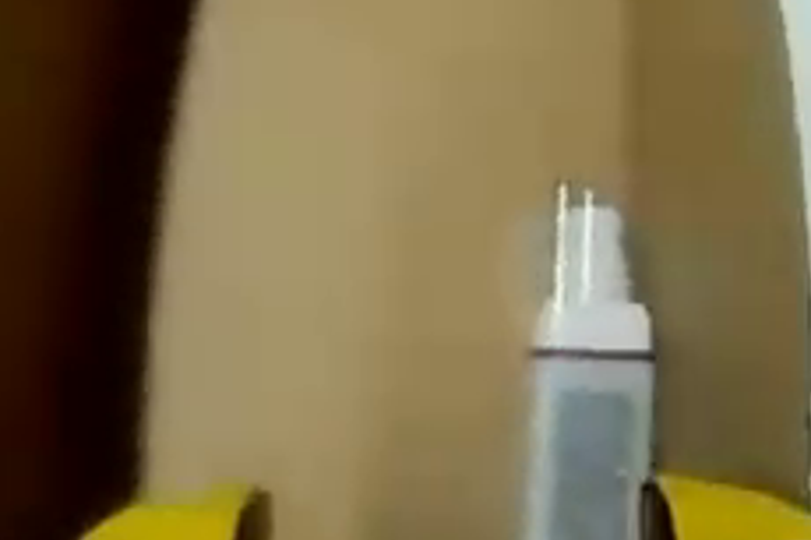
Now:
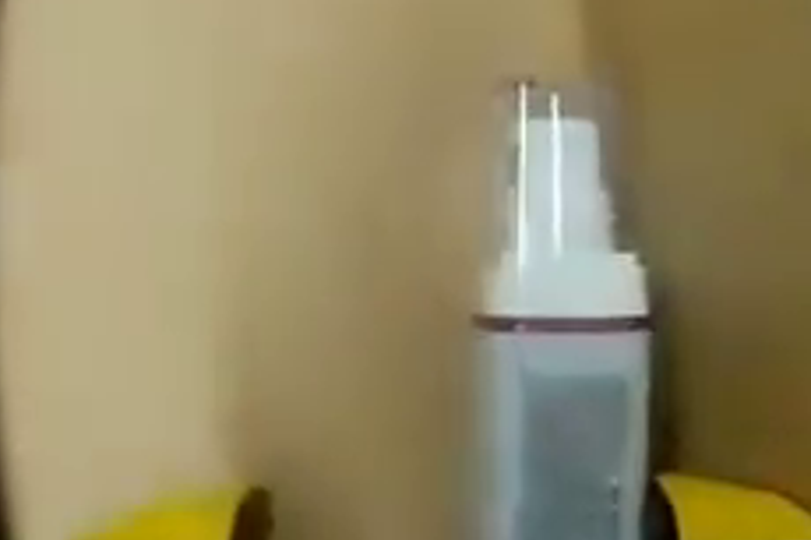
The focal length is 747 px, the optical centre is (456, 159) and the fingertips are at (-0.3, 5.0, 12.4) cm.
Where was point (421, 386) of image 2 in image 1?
[486, 396]
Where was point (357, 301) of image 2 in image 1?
[444, 330]
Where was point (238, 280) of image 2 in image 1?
[357, 307]
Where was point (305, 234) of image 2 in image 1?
[407, 276]
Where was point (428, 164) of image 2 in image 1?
[498, 229]
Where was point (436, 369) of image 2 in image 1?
[498, 384]
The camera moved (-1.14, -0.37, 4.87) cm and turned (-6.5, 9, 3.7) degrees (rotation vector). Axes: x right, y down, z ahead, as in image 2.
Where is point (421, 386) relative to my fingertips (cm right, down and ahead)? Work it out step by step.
Match in image 1: (486, 396)
Lens distortion: small
Without the rotation = (486, 396) rotated by (6.5, -9, -3.7) degrees = (381, 308)
Parallax in y = 308 - 386 = -78 px
Pixels from centre = 308 - 159 = 149 px
Depth = (focal length × move down - pixels from centre × move ahead) / parallax = (747 × (-0.37) - 149 × 4.87) / (-78) = (-276.39 - 725.63) / (-78) = -1002.02 / (-78) = 12.8 cm
Right of the camera = (x - centre x) × depth / focal length = (421 - 456) × 12.8 / 747 = -0.6 cm
Down from the camera = (y - centre y) × depth / focal length = (386 - 159) × 12.8 / 747 = 3.9 cm
From the fingertips = (right, down, depth) - fingertips = (-0.6, 3.9, 12.8) - (-0.3, 5.0, 12.4) = (-0.3, -1.1, 0.4) cm
Between the fingers? maybe
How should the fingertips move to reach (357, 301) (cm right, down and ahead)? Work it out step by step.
Match in image 1: (444, 330)
Lens distortion: small
Without the rotation = (444, 330) rotated by (6.5, -9, -3.7) degrees = (335, 249)
Parallax in y = 249 - 301 = -52 px
Pixels from centre = 249 - 159 = 90 px
Depth = (focal length × move down - pixels from centre × move ahead) / parallax = (747 × (-0.37) - 90 × 4.87) / (-52) = (-276.39 - 438.3) / (-52) = -714.69 / (-52) = 13.7 cm
Right of the camera = (x - centre x) × depth / focal length = (357 - 456) × 13.7 / 747 = -1.8 cm
Down from the camera = (y - centre y) × depth / focal length = (301 - 159) × 13.7 / 747 = 2.6 cm
From the fingertips = (right, down, depth) - fingertips = (-1.8, 2.6, 13.7) - (-0.3, 5.0, 12.4) = (-1.5, -2.4, 1.3) cm
Between the fingers? no
